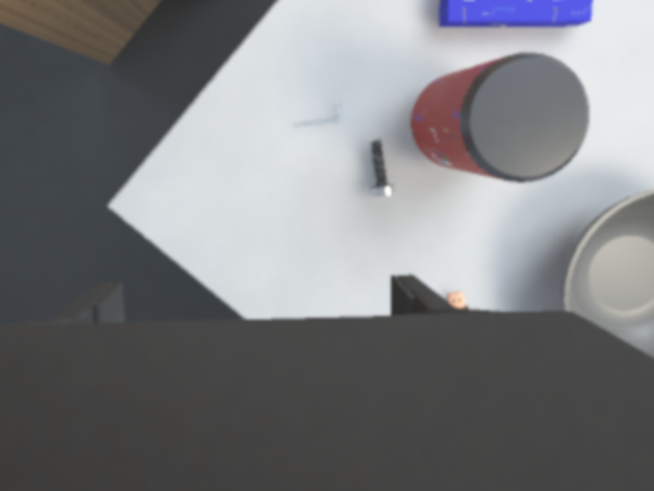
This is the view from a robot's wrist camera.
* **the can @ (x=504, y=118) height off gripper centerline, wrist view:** up by 6 cm
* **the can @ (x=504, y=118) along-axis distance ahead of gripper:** 15 cm
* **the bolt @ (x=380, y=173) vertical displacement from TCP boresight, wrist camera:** up by 2 cm
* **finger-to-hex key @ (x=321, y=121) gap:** 27 cm
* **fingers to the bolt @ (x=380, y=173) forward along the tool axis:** 25 cm
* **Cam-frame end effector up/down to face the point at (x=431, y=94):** up
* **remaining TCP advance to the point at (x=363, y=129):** 26 cm
